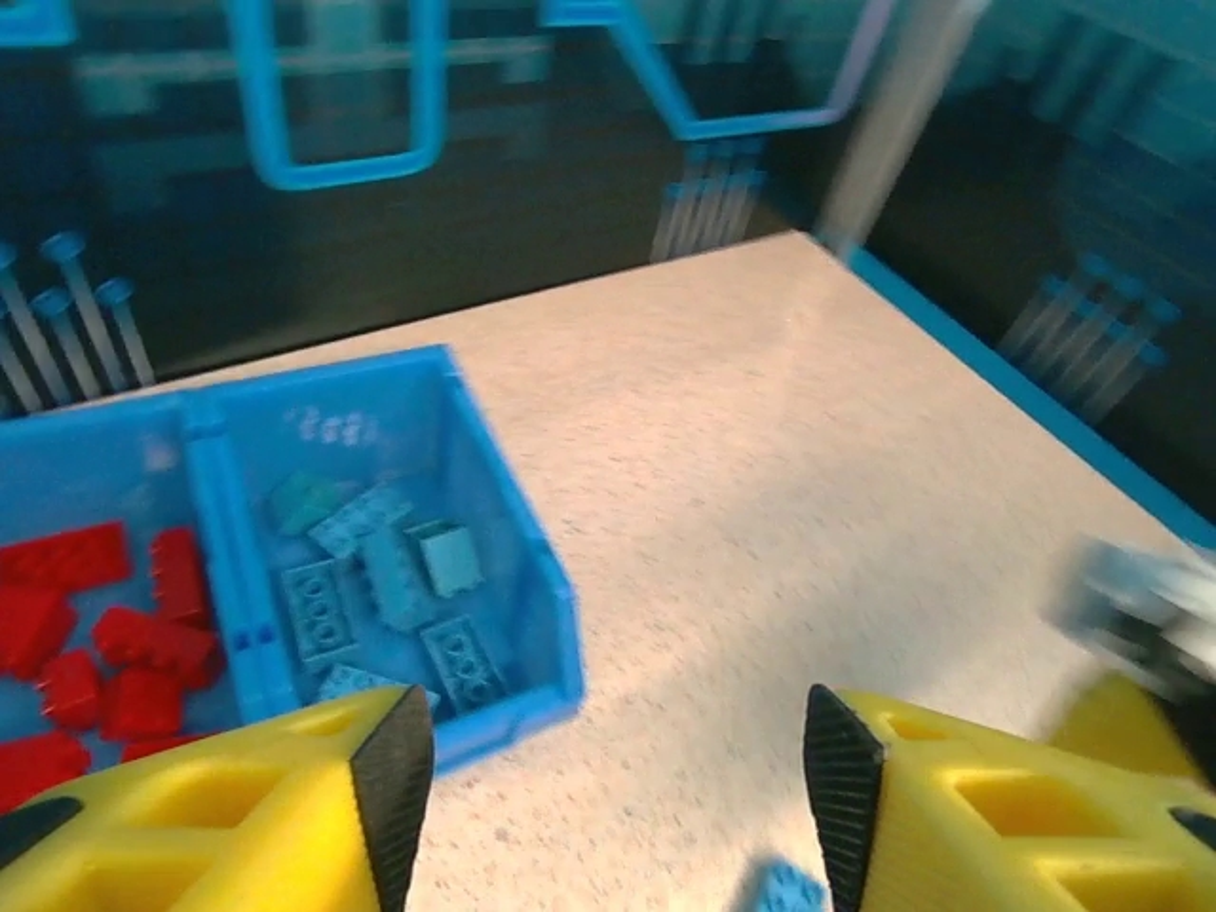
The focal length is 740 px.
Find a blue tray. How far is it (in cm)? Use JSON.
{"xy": [200, 456], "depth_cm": 39.8}
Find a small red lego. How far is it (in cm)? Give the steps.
Location: (69, 683)
Edge pixels: (69, 652), (69, 728)
Span in pixels = 728 − 652 = 76 px
Physical span ≈ 3.9 cm
Depth = focal length × physical span ÷ span in pixels = 740 × 3.9 ÷ 76 = 38.0 cm
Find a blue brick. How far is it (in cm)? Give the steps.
Location: (470, 679)
Edge pixels: (439, 676), (485, 653)
Span in pixels = √((485 − 439)² + (676 − 653)²) = 51 px
Physical span ≈ 3.1 cm
Depth = focal length × physical span ÷ span in pixels = 740 × 3.1 ÷ 51 = 45.0 cm
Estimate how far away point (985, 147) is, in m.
0.77
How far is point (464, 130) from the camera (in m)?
0.58
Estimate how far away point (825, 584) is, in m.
0.56
